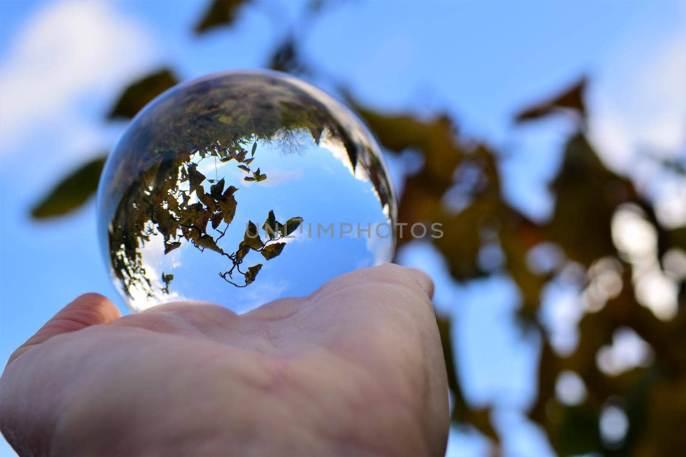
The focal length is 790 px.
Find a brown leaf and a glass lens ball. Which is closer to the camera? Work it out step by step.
Brown leaf: pixel (558, 103), depth: about 50.4 cm
Glass lens ball: pixel (242, 195), depth: about 23.7 cm
Compare the depths: 23.7 < 50.4
Closer: glass lens ball
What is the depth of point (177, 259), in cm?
24.2
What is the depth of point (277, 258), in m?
0.24
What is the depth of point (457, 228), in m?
0.47
